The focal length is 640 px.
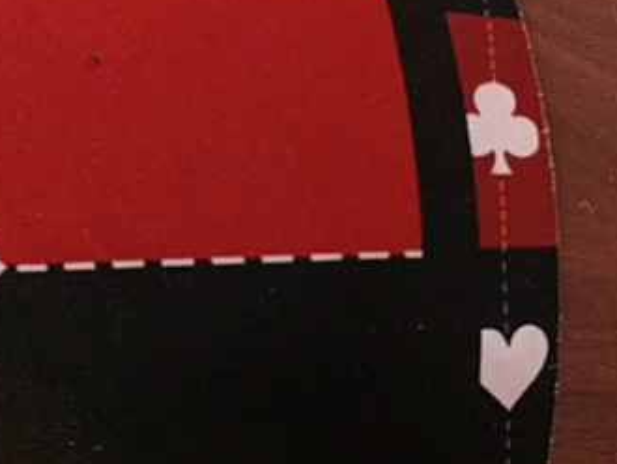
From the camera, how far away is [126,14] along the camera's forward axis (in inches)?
3.80

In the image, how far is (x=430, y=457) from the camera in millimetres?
100

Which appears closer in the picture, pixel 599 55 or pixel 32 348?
pixel 32 348

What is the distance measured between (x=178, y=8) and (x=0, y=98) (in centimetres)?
3.2

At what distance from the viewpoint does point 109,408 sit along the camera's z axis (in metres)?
0.092

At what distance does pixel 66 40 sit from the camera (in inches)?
3.73

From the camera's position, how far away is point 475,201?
0.342 feet

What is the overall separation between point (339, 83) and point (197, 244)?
3.4 centimetres

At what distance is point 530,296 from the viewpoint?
105 millimetres

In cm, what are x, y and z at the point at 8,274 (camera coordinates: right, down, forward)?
(-4.6, 0.6, 9.1)

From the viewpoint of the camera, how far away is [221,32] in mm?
99

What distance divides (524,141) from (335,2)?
0.041 metres

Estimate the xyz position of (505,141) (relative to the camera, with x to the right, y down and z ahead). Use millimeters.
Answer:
(34, -16, 106)

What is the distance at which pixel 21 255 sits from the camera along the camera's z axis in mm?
91

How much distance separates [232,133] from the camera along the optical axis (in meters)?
0.098

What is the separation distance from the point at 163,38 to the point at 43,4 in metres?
0.022

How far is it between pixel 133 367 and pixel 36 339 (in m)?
0.016

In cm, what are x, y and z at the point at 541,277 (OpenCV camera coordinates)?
(4.0, 0.8, 10.5)

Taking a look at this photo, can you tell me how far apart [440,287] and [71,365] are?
6.0 cm
